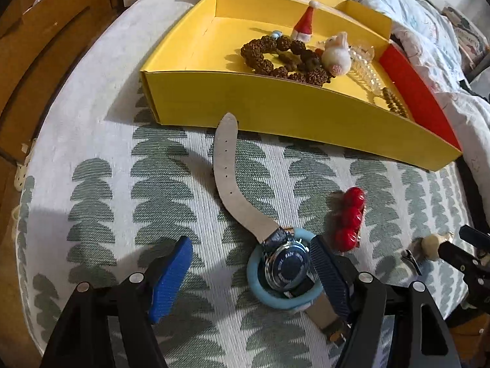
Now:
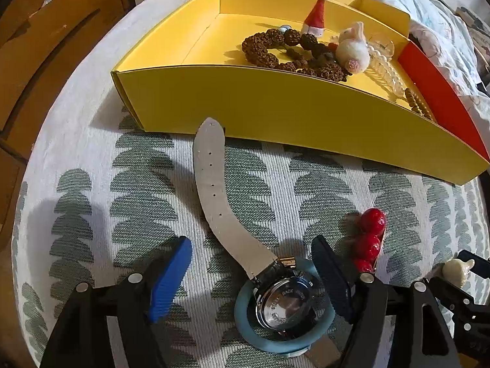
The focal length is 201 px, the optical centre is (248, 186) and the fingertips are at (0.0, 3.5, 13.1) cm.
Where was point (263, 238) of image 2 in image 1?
[266, 212]
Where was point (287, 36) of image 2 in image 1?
[279, 42]
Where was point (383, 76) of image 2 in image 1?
[363, 77]
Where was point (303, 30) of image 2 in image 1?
[292, 35]
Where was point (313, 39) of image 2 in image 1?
[302, 45]
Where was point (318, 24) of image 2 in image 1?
[306, 30]
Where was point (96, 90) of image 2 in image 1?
[107, 86]
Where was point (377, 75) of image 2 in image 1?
[358, 76]
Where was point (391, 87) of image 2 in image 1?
[370, 87]
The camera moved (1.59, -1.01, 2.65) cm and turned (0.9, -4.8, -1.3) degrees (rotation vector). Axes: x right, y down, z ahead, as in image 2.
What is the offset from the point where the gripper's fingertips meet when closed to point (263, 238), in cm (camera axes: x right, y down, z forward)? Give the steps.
In image 1: (266, 212)
Lens distortion: small
With the camera's turn undone = (266, 212) rotated by (-0.9, 4.8, 1.3) degrees = (283, 216)
Disparity in y = 216 − 238 = -22 px
Pixels from centre = 216 − 186 = 30 px
Depth = (focal length × move down − pixels from centre × move ahead) ÷ disparity = (201 × (-1.01) − 30 × 2.65) ÷ (-22) = (-203.01 − 79.5) ÷ (-22) = -282.51 ÷ (-22) = 12.8 cm
Right of the camera = (x − centre x) × depth ÷ focal length = (263 − 248) × 12.8 ÷ 201 = 1.0 cm
Down from the camera = (y − centre y) × depth ÷ focal length = (238 − 186) × 12.8 ÷ 201 = 3.3 cm
Offset = (right, down, depth) − fingertips = (1.0, 3.3, 12.8) − (0.0, 3.5, 13.1) = (1.0, -0.2, -0.3) cm
Between the fingers? yes
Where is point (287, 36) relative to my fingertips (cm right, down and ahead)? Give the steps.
In image 1: (279, 42)
Lens distortion: significant, but it mostly cancels in the depth
With the camera's turn undone = (279, 42) rotated by (-0.9, 4.8, 1.3) degrees = (299, 45)
Disparity in x = 299 − 287 = 12 px
Pixels from centre = 299 − 248 = 51 px
Depth = (focal length × move right − pixels from centre × move ahead) ÷ disparity = (201 × 1.59 − 51 × 2.65) ÷ 12 = (319.59 − 135.15) ÷ 12 = 184.44 ÷ 12 = 15.4 cm
Right of the camera ≈ 3.8 cm
Down from the camera ≈ -14.7 cm
Offset = (right, down, depth) − fingertips = (3.8, -14.7, 15.4) − (0.0, 3.5, 13.1) = (3.8, -18.2, 2.3) cm
Between the fingers? no
